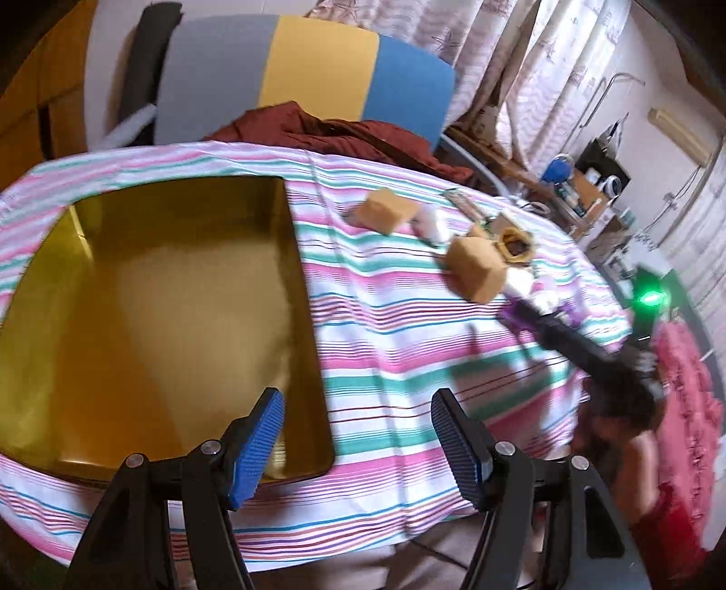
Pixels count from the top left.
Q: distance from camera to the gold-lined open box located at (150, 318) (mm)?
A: About 182 millimeters
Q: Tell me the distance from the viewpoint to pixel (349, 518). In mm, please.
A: About 145 millimeters
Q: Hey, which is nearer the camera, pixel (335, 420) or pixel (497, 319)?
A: Pixel (335, 420)
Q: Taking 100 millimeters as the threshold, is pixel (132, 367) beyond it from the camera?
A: Yes
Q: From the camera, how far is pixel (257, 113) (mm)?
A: About 473 millimeters
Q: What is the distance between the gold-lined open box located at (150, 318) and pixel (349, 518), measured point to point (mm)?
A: About 211 millimeters
